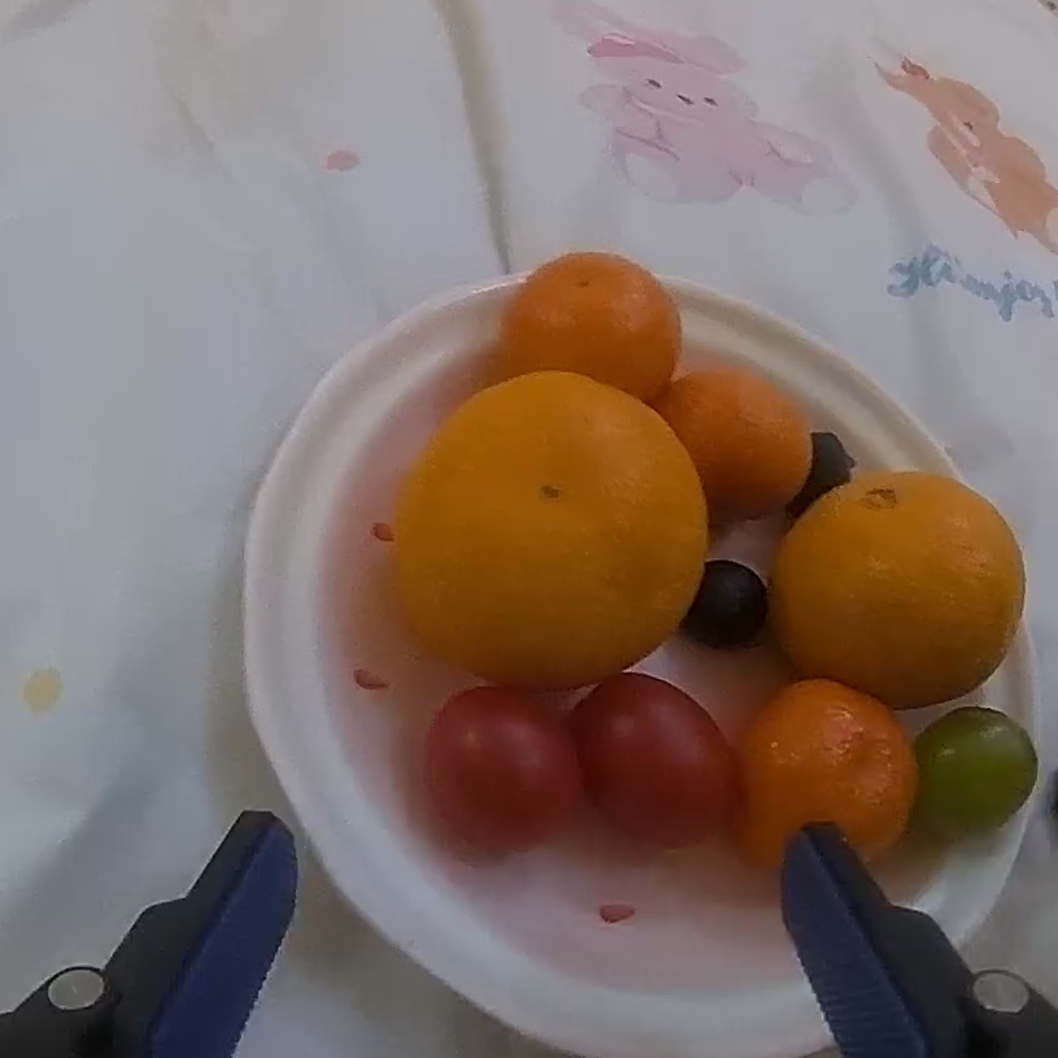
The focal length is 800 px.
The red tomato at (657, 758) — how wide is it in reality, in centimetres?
2.9
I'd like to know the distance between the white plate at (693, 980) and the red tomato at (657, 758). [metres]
0.047
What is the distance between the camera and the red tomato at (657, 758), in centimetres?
15.3
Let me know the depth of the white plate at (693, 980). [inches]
5.9
